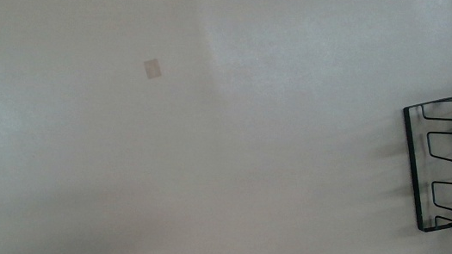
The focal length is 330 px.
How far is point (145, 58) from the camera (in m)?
0.556
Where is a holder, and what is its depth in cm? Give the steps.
Pixel: (435, 165)
Edges: (431, 102), (431, 231)
Span in pixels = 231 - 102 = 129 px
True span ≈ 22.9 cm
Depth = focal length × true span / span in pixels = 330 × 22.9 / 129 = 58.6 cm
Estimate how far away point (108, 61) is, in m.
0.556
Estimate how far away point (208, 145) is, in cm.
57.4
